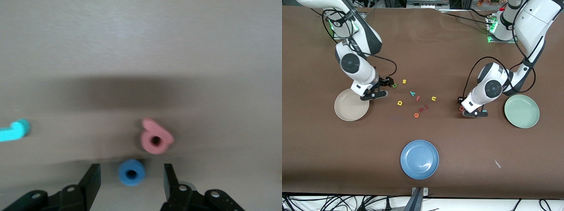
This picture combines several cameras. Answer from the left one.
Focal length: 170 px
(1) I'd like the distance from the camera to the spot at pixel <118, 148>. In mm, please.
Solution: 160
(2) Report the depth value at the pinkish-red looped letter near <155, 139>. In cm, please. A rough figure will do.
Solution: 16
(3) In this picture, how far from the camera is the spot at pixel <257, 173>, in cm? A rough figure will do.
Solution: 19
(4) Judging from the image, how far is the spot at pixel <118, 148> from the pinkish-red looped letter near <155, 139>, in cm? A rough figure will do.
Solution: 4
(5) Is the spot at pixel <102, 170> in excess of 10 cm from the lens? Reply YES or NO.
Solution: YES.
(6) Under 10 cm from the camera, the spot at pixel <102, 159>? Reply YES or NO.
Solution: NO.
